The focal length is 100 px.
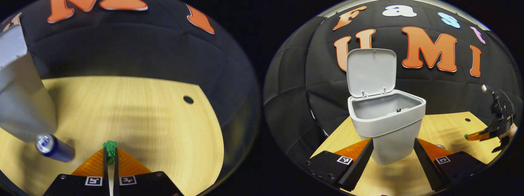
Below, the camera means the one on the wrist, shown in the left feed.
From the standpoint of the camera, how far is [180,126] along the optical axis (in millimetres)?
322

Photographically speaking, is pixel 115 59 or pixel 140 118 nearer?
pixel 140 118

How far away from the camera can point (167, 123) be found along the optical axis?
0.33 m

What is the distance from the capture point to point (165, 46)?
345 millimetres

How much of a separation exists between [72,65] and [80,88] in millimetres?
156

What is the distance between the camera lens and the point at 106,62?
0.45 metres

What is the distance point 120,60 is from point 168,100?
27.8 cm

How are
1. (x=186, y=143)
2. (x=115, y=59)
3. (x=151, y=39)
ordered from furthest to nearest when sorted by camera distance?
(x=115, y=59)
(x=151, y=39)
(x=186, y=143)

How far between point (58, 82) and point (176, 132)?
676 millimetres

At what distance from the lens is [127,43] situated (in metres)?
0.36

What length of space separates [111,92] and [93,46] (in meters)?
0.25

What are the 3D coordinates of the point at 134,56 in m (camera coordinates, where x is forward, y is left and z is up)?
(0.408, -0.022, 0.200)

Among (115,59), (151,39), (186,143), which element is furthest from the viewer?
(115,59)

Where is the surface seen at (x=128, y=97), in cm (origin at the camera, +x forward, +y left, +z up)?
(42.1, 0.9, 0.2)

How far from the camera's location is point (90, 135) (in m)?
0.28

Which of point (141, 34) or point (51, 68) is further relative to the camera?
point (51, 68)

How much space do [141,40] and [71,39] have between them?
0.29m

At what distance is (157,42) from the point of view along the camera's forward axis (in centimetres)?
33.4

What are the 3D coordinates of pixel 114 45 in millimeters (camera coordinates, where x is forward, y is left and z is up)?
(365, 54, 246)

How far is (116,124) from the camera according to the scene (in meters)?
0.32

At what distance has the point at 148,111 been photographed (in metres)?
0.36

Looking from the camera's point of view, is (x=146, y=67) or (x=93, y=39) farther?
(x=146, y=67)

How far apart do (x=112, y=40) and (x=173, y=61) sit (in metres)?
0.27
